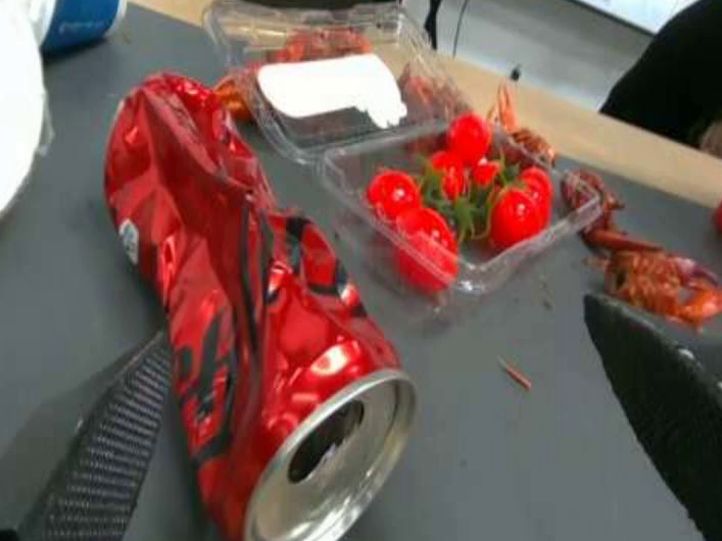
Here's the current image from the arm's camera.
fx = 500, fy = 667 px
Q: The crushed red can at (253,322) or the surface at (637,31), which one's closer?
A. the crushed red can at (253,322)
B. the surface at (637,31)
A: A.
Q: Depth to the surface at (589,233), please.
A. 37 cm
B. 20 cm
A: A.
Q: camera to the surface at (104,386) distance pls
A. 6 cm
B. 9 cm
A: B.
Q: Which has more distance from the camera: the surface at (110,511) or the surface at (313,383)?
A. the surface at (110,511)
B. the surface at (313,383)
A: B.
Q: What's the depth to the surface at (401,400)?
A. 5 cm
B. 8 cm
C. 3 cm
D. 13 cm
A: D.
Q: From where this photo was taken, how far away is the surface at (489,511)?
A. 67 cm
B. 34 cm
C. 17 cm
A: C.
